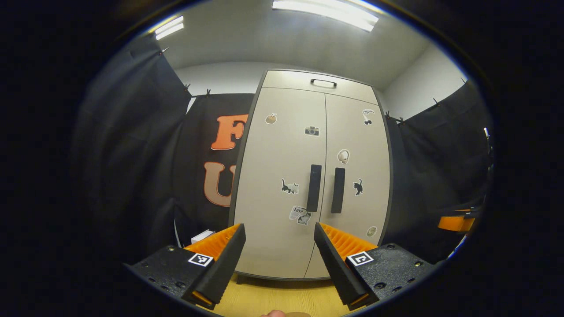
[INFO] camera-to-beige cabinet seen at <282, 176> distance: 42.1 centimeters
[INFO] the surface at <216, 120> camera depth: 99.6 centimeters
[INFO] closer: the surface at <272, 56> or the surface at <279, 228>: the surface at <279, 228>
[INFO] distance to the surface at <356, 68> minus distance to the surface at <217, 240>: 138.2 centimeters
